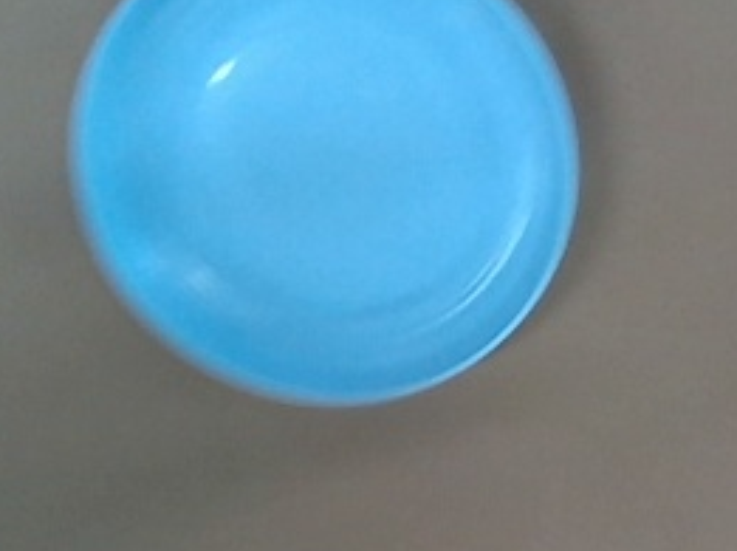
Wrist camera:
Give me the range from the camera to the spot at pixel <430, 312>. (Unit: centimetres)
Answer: Depth: 48.0cm.
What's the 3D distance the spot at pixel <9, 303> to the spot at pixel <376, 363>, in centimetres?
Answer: The distance is about 16.3cm.
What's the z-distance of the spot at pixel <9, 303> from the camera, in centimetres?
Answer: Approximately 51.4cm.
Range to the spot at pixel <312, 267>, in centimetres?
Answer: Looks like 48.4cm.
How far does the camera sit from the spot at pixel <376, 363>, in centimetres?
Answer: Depth: 48.5cm.
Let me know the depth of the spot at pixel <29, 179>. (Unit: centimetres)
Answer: I'd estimate 49.4cm.
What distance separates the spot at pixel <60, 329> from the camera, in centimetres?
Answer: That's 51.5cm.
